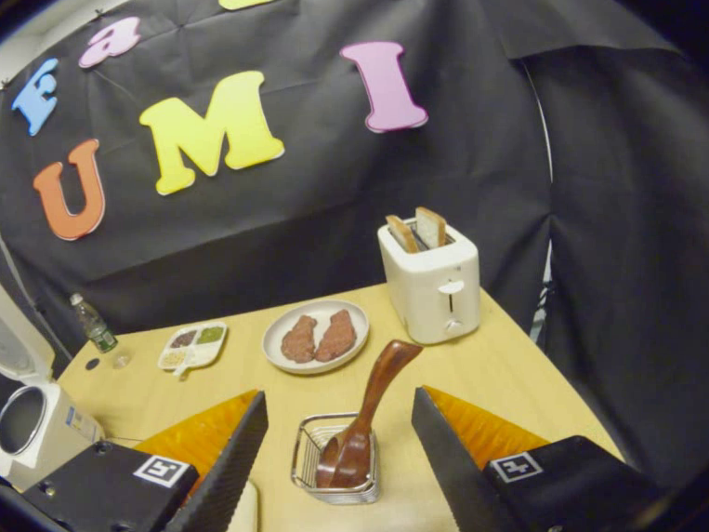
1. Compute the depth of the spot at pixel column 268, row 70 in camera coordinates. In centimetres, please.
59.7
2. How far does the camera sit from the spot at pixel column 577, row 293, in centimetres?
76.5
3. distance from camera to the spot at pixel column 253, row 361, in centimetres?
50.7
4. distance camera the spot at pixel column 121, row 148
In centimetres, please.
57.5
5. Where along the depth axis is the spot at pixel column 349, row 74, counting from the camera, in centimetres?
62.7
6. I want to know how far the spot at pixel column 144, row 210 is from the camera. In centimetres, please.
65.5
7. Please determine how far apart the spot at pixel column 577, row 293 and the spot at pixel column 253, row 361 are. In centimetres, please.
95.6
